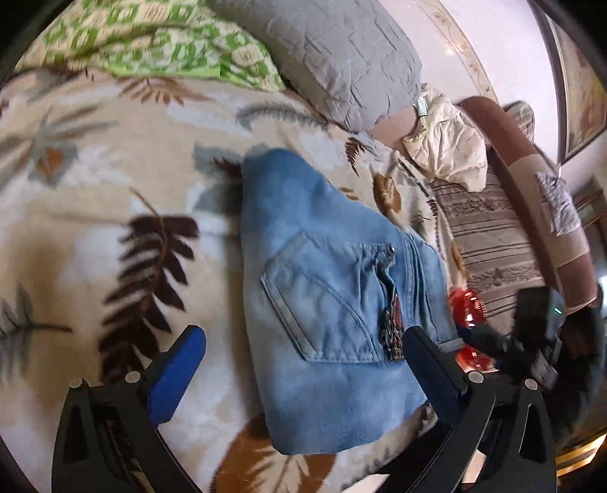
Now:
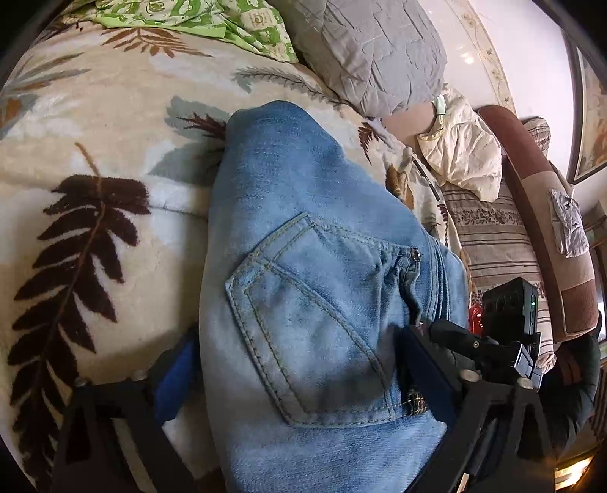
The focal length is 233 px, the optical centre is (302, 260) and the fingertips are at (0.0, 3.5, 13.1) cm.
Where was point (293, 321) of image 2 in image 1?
[303, 296]
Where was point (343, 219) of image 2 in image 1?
[331, 231]
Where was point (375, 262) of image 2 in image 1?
[356, 257]
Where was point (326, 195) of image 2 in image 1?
[317, 216]
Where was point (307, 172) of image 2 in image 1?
[302, 202]
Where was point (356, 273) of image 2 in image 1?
[342, 265]
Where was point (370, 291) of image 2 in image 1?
[352, 275]
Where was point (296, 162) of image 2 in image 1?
[294, 197]
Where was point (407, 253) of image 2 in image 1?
[383, 248]
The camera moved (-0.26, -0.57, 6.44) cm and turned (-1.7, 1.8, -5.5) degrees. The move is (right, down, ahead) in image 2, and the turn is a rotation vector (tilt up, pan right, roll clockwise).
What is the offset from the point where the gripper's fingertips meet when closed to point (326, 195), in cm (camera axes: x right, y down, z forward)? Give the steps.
In image 1: (317, 216)
Lens distortion: small
Corrected for the turn = (317, 216) rotated by (1.7, -1.8, 5.5) degrees = (314, 210)
Shift in y = 210 − 195 = 15 px
Pixels from centre = 210 − 260 = -50 px
Depth = (focal length × move down − pixels from centre × move ahead) / shift = (233 × (-0.57) − (-50) × 6.44) / 15 = (-132.81 − (-322)) / 15 = 189.19 / 15 = 12.6 cm
Right of the camera = (x − centre x) × depth / focal length = (326 − 302) × 12.6 / 233 = 1.3 cm
Down from the camera = (y − centre y) × depth / focal length = (195 − 260) × 12.6 / 233 = -3.5 cm
Offset = (right, down, depth) − fingertips = (1.3, -3.5, 12.6) − (0.0, 3.5, 13.1) = (1.3, -7.0, -0.5) cm
Between the fingers? no
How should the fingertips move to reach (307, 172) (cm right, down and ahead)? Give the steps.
In image 1: (302, 202)
Lens distortion: small
Corrected for the turn = (302, 202) rotated by (1.7, -1.8, 5.5) degrees = (301, 195)
Shift in y = 195 − 172 = 23 px
Pixels from centre = 195 − 260 = -65 px
Depth = (focal length × move down − pixels from centre × move ahead) / shift = (233 × (-0.57) − (-65) × 6.44) / 23 = (-132.81 − (-418.6)) / 23 = 285.79 / 23 = 12.4 cm
Right of the camera ≈ 0.3 cm
Down from the camera ≈ -4.9 cm
Offset = (right, down, depth) − fingertips = (0.3, -4.9, 12.4) − (0.0, 3.5, 13.1) = (0.3, -8.4, -0.7) cm
Between the fingers? no
